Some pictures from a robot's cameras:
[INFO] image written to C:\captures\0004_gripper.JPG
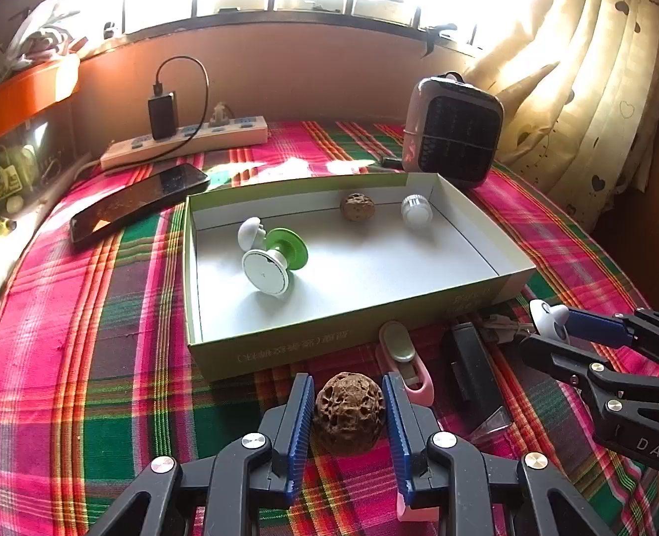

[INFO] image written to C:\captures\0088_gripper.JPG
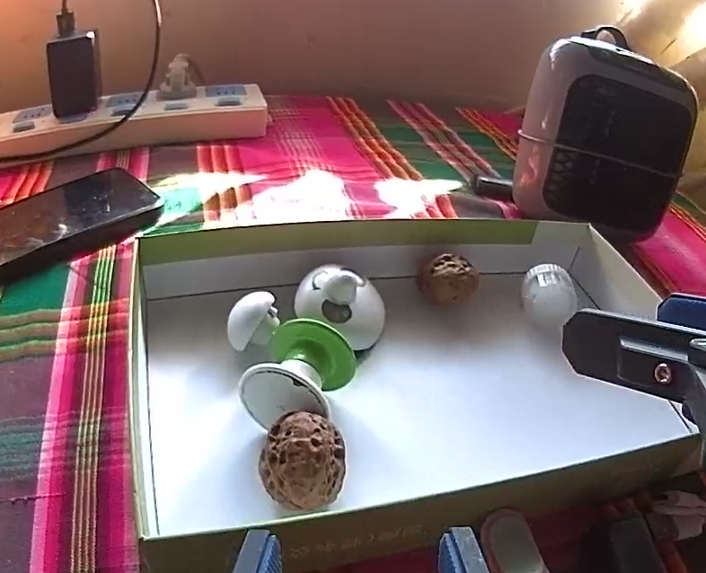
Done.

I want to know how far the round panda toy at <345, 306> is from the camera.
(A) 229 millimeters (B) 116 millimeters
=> A
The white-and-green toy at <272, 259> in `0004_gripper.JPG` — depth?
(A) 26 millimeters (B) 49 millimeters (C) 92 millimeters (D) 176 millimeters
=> D
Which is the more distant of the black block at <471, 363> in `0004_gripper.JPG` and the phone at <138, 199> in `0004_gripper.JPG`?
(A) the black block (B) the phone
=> B
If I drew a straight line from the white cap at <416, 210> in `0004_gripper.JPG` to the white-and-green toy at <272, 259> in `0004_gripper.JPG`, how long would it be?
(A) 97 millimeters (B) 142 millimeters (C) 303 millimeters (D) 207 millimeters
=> B
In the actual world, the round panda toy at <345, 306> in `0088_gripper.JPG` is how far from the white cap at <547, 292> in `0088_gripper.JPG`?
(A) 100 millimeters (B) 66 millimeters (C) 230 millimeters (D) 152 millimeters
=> A
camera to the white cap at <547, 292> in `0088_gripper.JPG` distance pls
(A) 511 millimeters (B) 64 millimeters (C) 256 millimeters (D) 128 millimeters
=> C
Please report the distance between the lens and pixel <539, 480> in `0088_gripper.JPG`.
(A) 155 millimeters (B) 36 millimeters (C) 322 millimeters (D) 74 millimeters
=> A
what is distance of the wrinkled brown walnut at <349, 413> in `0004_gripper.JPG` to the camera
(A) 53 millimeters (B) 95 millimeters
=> B
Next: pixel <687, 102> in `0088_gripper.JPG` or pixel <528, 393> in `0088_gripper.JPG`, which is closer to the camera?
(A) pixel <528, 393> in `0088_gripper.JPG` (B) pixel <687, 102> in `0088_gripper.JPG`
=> A
